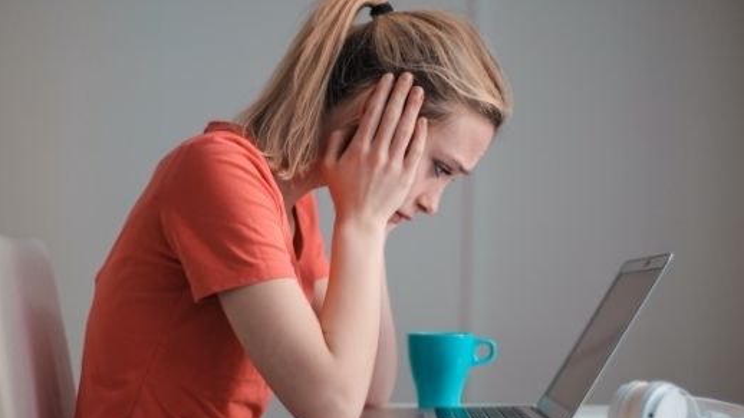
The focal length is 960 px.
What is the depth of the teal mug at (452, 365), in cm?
122.6
